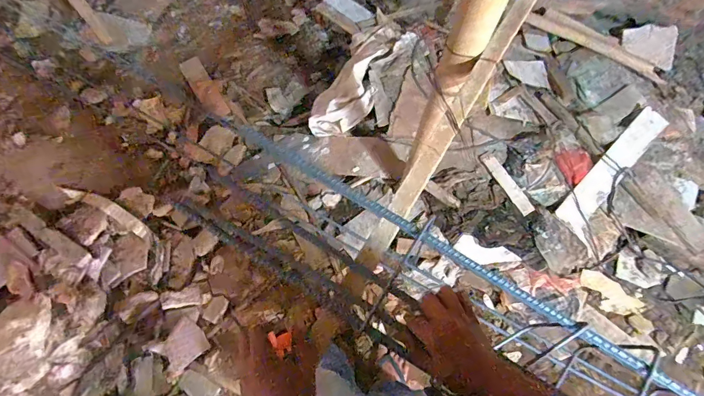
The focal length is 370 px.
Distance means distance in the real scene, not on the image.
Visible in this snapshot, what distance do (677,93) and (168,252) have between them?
7.224 feet

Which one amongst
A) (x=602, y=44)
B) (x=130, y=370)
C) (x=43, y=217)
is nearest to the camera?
(x=130, y=370)

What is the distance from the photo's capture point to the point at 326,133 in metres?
1.530

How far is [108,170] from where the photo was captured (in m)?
1.575

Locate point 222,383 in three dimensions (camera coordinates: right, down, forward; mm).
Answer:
(-447, 640, 1278)

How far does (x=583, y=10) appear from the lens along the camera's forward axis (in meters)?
1.770

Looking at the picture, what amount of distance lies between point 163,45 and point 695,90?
7.859ft

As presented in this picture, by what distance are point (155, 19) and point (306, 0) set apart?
2.525ft

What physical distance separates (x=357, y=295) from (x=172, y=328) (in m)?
0.684

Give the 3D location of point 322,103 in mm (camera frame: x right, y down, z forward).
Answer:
(-124, -400, 1573)

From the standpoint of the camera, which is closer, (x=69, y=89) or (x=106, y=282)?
(x=106, y=282)

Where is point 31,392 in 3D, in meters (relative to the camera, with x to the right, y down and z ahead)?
(-1.043, 0.632, 1.204)

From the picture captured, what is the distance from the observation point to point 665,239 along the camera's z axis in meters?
1.323

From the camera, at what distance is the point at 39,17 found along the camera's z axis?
1.818 metres

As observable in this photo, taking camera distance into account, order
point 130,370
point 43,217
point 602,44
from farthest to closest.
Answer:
1. point 602,44
2. point 43,217
3. point 130,370

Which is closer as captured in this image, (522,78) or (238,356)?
(238,356)

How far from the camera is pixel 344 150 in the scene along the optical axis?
1520 millimetres

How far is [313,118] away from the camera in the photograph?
1.503m

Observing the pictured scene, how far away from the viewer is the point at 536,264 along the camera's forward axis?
1278 mm

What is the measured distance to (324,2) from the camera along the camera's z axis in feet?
5.508

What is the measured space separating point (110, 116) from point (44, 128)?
27.8 centimetres

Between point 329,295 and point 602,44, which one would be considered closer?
point 329,295

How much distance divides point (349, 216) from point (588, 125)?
0.996 meters
